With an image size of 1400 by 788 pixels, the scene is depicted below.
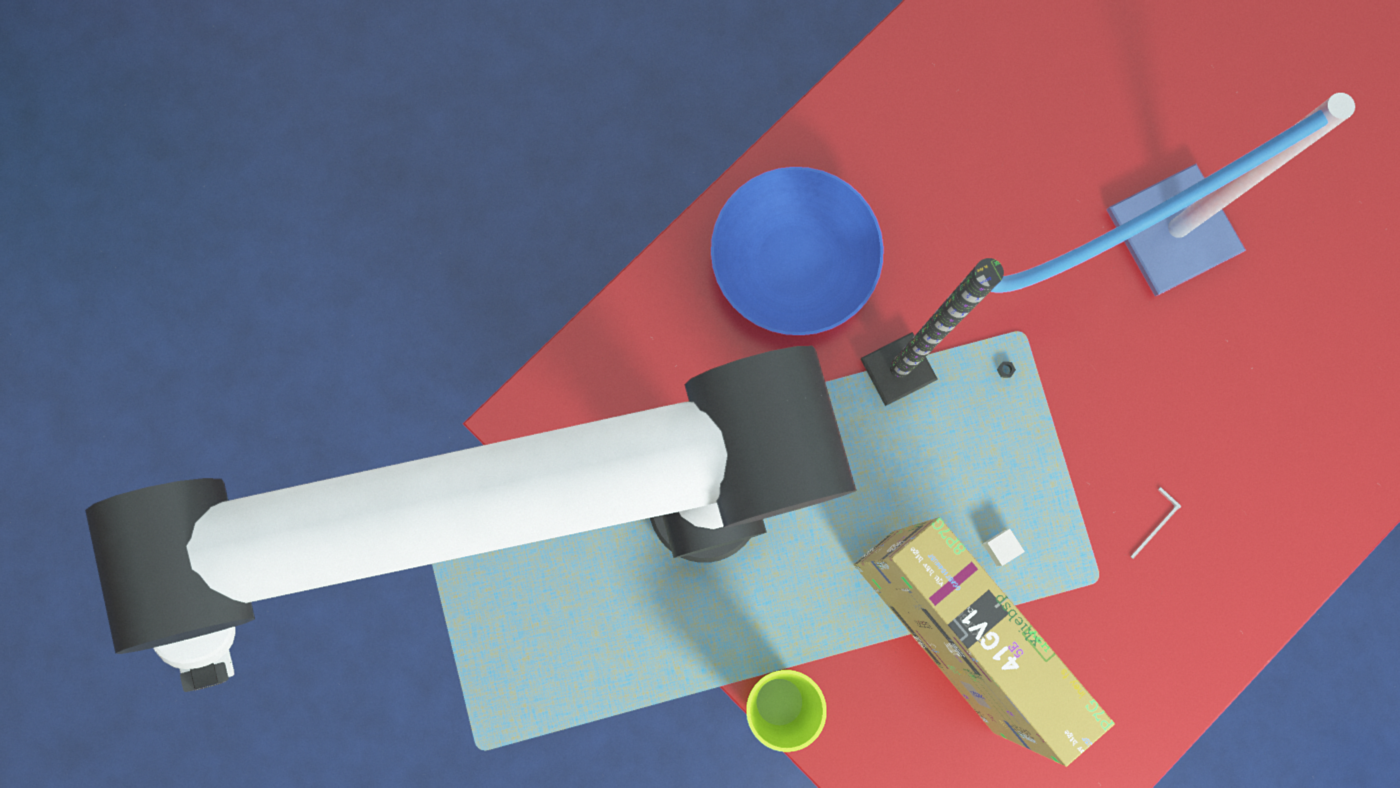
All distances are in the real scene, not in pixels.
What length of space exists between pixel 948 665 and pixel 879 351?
1.079 feet

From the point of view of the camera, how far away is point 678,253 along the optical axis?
57.95 inches

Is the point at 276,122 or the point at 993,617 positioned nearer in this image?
the point at 993,617

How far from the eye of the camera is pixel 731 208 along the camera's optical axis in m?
1.440

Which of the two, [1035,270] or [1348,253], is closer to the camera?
[1035,270]

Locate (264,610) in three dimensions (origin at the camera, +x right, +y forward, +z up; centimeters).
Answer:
(-69.7, 221.7, -34.7)

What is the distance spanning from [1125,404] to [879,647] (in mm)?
363

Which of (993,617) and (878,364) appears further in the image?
(878,364)

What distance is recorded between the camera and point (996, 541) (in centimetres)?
140.2

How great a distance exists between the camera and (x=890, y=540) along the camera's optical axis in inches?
52.49

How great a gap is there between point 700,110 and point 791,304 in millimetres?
966

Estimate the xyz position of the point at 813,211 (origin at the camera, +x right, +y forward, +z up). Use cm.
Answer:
(12.0, 146.9, 19.4)

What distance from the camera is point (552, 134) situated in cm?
233.3

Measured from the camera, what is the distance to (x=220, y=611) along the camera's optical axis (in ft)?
2.859

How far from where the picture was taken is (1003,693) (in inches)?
45.07

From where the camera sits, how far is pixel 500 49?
92.65 inches

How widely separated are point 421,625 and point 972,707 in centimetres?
108.9
